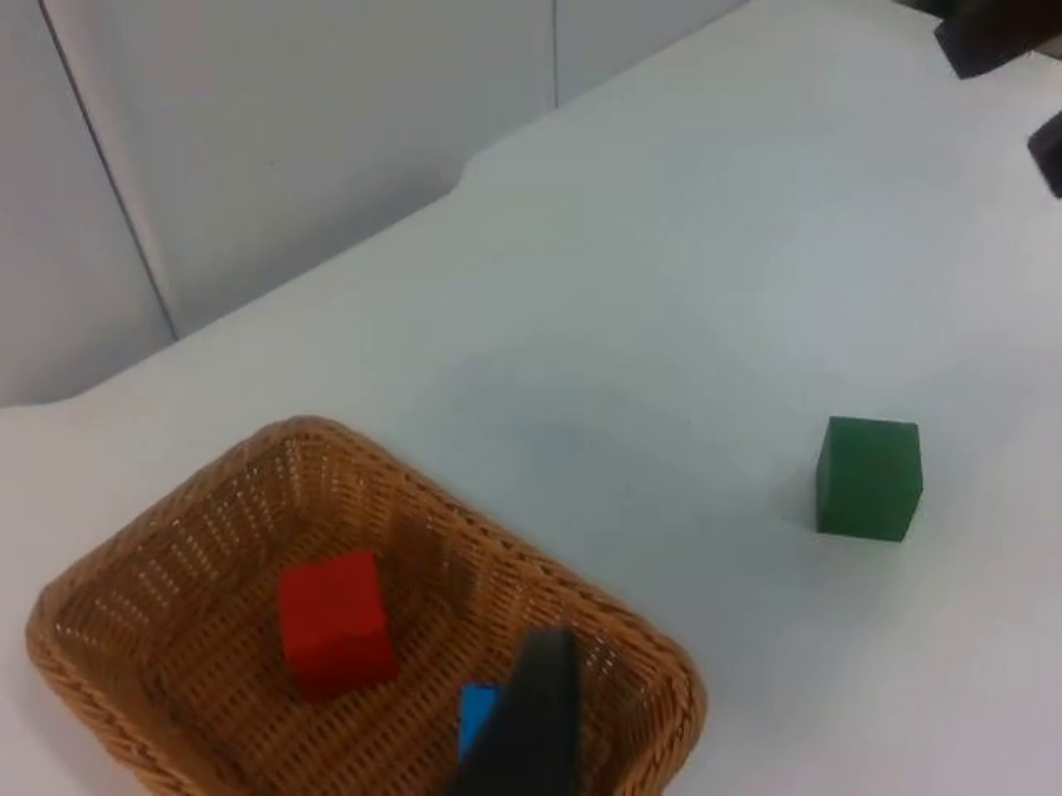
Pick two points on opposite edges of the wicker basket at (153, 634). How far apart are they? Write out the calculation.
Actual size: about 28.3 cm
Edges: (35, 606), (623, 606)
Size in pixels = 623 - 35 = 588 px
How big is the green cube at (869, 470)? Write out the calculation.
Actual size: about 6.7 cm
Edges: (864, 537), (874, 419)
Size in pixels = sqrt((874 - 864)^2 + (537 - 419)^2) = 118 px
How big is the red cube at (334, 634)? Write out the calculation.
Actual size: about 6.5 cm
Edges: (319, 563), (346, 689)
Size in pixels = sqrt((346 - 319)^2 + (689 - 563)^2) = 129 px
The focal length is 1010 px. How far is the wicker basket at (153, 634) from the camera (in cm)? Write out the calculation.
Distance from the camera = focal length * actual size / size in pixels = 1010 * 28.3 / 588 = 48.6 cm
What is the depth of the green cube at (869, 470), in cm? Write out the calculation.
Distance from the camera = focal length * actual size / size in pixels = 1010 * 6.7 / 118 = 57.3 cm
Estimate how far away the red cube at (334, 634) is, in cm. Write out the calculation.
Distance from the camera = focal length * actual size / size in pixels = 1010 * 6.5 / 129 = 50.9 cm
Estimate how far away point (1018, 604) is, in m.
0.555
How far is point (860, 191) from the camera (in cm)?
82.5
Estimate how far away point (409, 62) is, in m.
0.782
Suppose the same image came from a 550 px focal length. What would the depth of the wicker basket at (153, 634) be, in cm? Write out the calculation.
Distance from the camera = focal length * actual size / size in pixels = 550 * 28.3 / 588 = 26.5 cm
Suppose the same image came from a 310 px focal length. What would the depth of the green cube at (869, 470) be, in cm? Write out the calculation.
Distance from the camera = focal length * actual size / size in pixels = 310 * 6.7 / 118 = 17.6 cm
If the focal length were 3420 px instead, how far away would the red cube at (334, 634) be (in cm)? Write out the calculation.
Distance from the camera = focal length * actual size / size in pixels = 3420 * 6.5 / 129 = 172.3 cm
